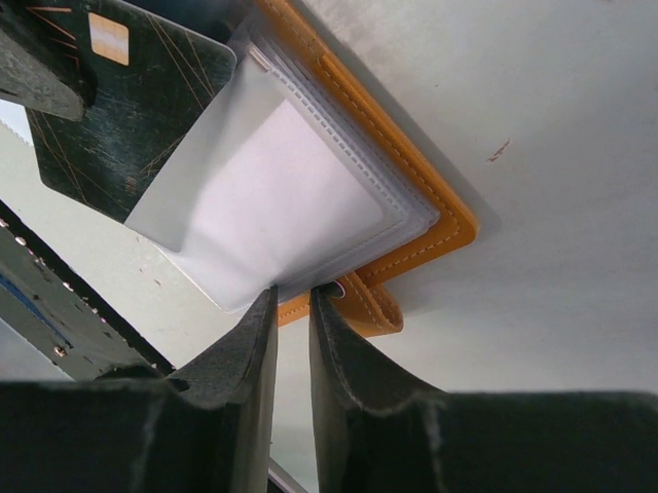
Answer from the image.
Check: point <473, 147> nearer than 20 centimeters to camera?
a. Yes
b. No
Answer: a. Yes
